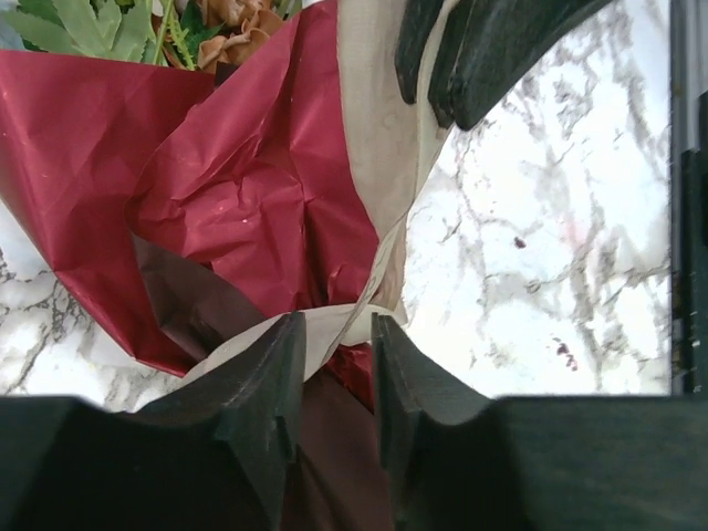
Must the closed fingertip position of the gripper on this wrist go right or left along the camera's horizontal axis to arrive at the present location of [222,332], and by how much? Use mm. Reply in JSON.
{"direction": "left", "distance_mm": 51}

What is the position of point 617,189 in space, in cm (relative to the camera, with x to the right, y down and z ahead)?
(22.2, -6.9, 36.7)

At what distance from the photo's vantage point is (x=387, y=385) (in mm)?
109

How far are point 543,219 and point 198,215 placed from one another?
0.823ft

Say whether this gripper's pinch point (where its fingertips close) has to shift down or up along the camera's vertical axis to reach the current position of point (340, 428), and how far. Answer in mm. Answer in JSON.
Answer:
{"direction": "down", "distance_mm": 43}

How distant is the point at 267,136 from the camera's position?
0.202 metres

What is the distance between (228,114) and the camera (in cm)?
19.5

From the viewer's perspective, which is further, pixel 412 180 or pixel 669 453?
pixel 412 180

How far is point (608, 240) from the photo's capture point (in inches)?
13.50

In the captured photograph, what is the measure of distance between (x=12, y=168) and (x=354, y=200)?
0.144 m

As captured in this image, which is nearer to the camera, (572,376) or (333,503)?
(333,503)

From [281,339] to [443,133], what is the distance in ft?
0.239

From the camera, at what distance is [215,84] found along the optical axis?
0.214m

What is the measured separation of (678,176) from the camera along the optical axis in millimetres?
401

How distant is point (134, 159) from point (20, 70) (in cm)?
4.7

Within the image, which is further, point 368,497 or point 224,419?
point 368,497

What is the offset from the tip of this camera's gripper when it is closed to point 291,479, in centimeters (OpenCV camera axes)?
(-2.1, 6.8, 3.0)

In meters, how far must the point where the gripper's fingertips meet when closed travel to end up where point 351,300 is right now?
0.059

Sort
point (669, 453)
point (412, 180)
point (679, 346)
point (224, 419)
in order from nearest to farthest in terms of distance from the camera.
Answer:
point (669, 453) → point (224, 419) → point (412, 180) → point (679, 346)

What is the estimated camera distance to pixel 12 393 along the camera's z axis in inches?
7.61

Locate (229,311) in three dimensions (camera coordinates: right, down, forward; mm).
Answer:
(-55, 17, 185)

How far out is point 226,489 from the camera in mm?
77

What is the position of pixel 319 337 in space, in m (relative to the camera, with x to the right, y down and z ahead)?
(-0.015, 0.026, 0.169)

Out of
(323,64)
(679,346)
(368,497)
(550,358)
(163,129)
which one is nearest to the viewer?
(368,497)

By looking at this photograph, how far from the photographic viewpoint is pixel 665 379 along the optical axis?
313 mm

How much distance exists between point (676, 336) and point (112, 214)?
0.388 meters

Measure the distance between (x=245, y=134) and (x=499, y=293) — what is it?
7.57 inches
